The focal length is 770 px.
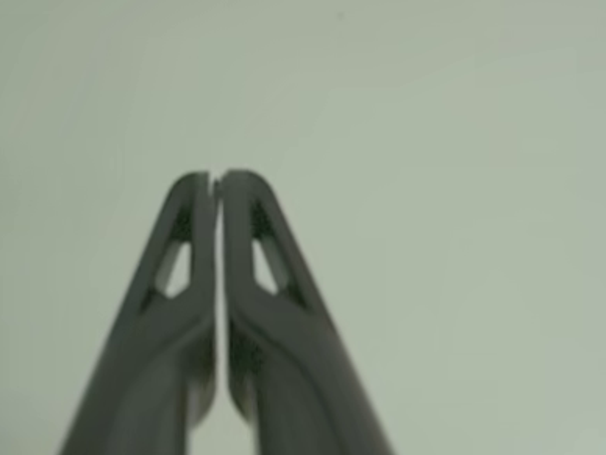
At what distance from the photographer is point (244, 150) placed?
64.8 cm

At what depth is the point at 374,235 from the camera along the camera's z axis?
2.365ft

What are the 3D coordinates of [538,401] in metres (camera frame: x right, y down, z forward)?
(0.247, 0.182, 0.877)

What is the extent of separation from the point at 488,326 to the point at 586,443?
0.742 feet

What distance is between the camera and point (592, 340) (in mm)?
829

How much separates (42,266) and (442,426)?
0.468 m

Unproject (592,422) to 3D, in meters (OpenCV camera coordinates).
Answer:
(0.312, 0.209, 0.905)

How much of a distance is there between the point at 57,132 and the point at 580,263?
500 millimetres

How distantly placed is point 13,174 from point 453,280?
0.423 metres

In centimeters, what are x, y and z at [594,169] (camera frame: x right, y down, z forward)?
(25.3, -5.3, 70.2)

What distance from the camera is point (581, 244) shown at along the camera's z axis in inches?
29.61

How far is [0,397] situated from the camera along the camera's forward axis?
0.801m

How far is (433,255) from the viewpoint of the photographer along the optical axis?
29.22 inches

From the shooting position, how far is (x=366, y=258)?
0.736 meters

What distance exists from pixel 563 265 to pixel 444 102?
22.2 centimetres

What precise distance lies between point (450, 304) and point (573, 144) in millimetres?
196

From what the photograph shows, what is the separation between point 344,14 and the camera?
1.923 ft

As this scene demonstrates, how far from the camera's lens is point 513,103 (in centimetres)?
65.2
